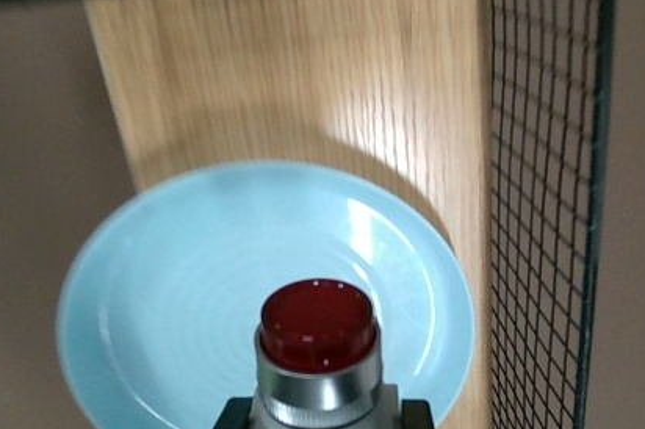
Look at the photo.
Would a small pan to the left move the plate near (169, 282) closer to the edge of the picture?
no
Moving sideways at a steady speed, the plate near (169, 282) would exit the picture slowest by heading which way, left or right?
right
